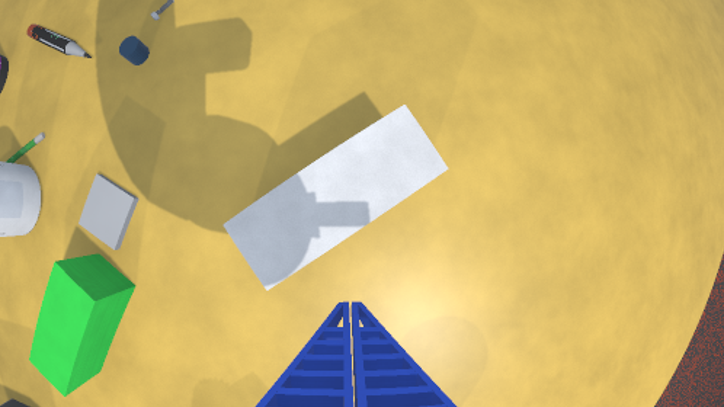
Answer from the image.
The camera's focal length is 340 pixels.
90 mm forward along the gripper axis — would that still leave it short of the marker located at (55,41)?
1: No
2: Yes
2
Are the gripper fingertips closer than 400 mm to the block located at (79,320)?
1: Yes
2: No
1
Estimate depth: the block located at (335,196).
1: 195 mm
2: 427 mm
1
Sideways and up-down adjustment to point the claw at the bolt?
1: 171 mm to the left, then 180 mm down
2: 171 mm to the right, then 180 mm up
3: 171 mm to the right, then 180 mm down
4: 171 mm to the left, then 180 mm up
4
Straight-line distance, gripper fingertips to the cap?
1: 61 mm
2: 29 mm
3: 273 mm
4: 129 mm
3
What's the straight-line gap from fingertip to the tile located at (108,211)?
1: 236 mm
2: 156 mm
1
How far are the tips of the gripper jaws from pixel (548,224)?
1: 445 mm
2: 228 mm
2
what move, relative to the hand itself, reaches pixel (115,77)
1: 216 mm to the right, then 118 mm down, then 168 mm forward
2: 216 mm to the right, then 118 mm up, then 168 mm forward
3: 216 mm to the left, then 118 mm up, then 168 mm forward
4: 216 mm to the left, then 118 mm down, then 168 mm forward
3
